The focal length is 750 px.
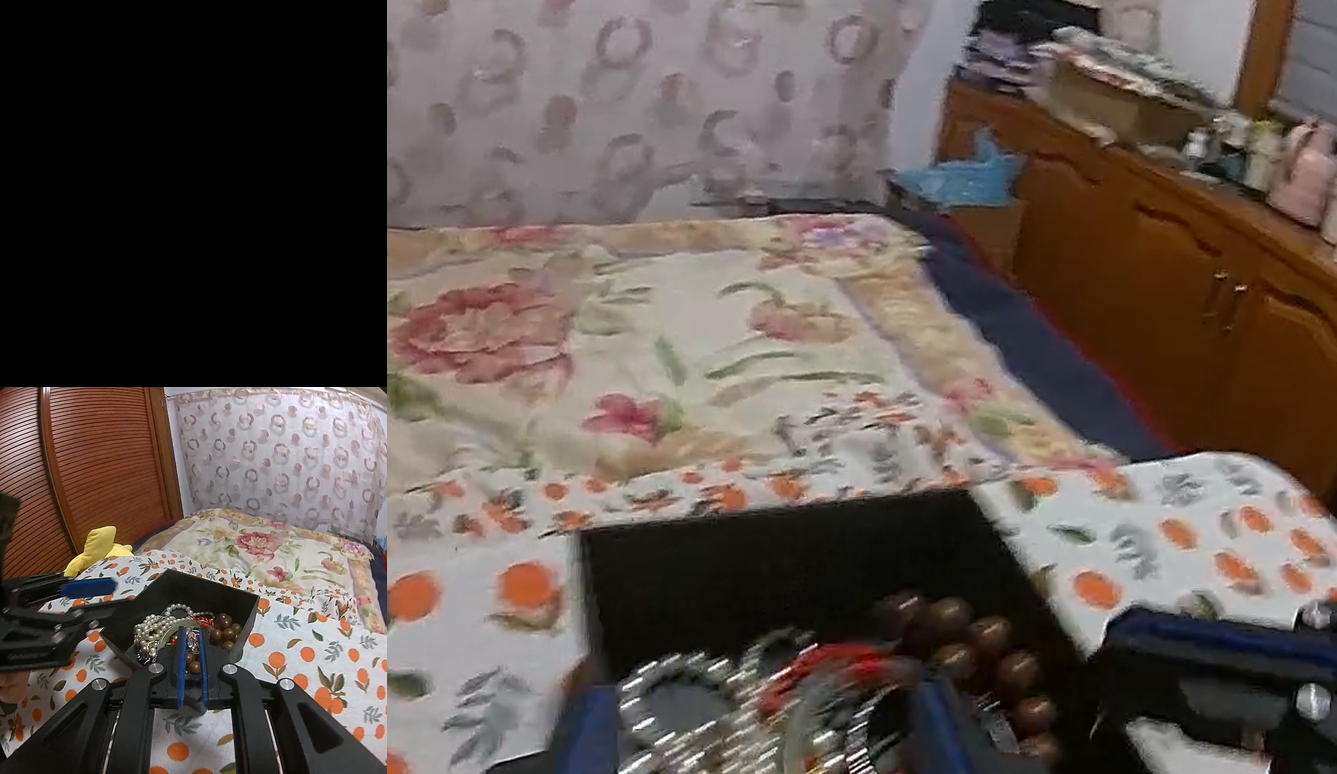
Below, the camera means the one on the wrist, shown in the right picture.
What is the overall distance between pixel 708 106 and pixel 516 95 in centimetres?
51.7

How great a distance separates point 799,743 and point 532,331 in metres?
0.887

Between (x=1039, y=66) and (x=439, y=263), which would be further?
(x=1039, y=66)

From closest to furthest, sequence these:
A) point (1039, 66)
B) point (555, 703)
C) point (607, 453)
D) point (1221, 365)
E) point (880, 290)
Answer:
1. point (555, 703)
2. point (607, 453)
3. point (880, 290)
4. point (1221, 365)
5. point (1039, 66)

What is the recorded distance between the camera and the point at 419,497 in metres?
0.512

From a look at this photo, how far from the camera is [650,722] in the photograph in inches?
7.77

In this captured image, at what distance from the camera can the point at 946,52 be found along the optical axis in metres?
2.148

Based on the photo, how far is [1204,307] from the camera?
1.482 metres

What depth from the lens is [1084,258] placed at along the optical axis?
1775 millimetres

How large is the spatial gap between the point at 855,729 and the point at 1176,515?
0.774 feet

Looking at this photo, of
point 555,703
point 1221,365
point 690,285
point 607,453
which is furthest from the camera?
point 1221,365

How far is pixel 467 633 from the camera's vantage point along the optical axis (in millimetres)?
215

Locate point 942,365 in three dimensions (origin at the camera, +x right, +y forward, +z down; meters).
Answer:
(0.110, 1.031, -0.031)

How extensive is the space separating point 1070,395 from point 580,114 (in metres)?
1.452

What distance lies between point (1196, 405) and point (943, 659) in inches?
58.92

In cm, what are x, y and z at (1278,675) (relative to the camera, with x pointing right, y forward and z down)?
(8.3, 12.1, 5.1)

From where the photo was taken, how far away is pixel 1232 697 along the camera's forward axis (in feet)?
0.400

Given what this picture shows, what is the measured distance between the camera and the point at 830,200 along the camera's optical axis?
2176 millimetres

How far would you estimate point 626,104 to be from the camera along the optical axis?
1824 mm

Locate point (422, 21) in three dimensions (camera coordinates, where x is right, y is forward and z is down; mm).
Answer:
(-1019, 1445, -953)

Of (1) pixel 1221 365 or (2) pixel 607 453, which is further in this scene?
(1) pixel 1221 365

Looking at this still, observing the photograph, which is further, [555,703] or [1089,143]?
[1089,143]

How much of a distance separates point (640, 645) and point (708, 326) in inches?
33.59
